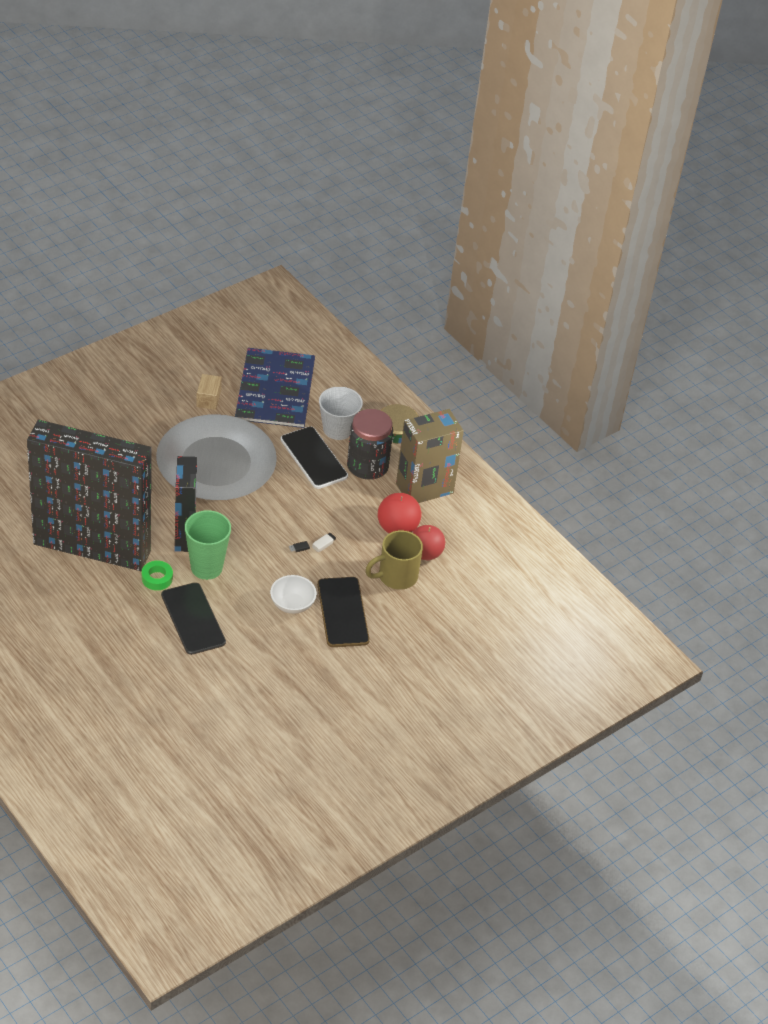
**Estimate the camera's range to the box seen at x=429, y=456.
1: 13.07 meters
2: 7.07 meters
3: 3.82 meters**
3

**Which one's further back, the phone seen at x=314, y=457 or pixel x=407, y=363?
1: the phone seen at x=314, y=457
2: pixel x=407, y=363**
2

**closer one? pixel x=242, y=436 / pixel x=216, y=930
1: pixel x=242, y=436
2: pixel x=216, y=930**
2

**What distance separates the book seen at x=275, y=387 from the camera?
1: 0.74 meters
2: 1.30 meters
3: 4.09 meters
4: 2.31 meters**
3

**How far is the phone seen at x=314, y=457 away from the book seen at x=275, y=387?
1: 0.31 meters
2: 0.21 meters
3: 0.48 meters
4: 0.73 meters**
2

